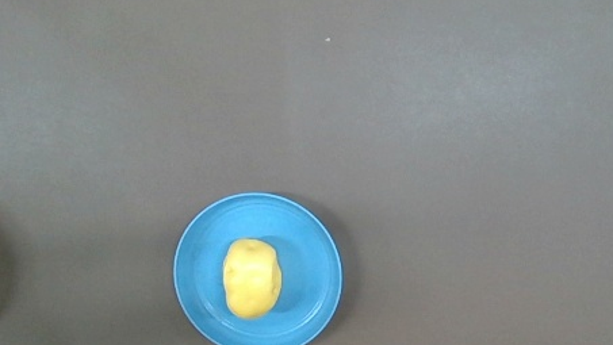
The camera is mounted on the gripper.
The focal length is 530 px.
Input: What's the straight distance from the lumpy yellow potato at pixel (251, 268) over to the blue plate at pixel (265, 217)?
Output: around 6.8 centimeters
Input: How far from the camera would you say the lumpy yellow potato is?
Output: around 58.5 centimeters
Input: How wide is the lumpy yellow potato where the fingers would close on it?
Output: around 6.5 centimeters
